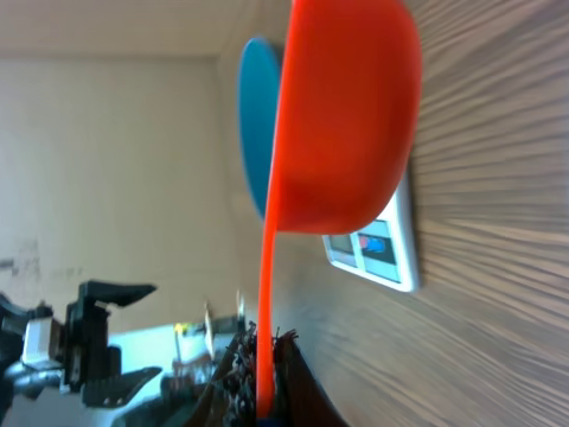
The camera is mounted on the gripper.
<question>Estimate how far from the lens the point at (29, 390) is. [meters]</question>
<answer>0.444</answer>
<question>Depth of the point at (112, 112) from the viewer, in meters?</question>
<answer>0.973</answer>
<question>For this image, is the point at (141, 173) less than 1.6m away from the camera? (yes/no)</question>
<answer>Yes</answer>
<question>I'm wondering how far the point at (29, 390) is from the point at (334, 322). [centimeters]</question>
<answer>37.9</answer>
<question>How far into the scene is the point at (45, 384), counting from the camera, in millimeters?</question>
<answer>431</answer>
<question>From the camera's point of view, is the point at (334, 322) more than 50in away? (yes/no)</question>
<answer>No</answer>
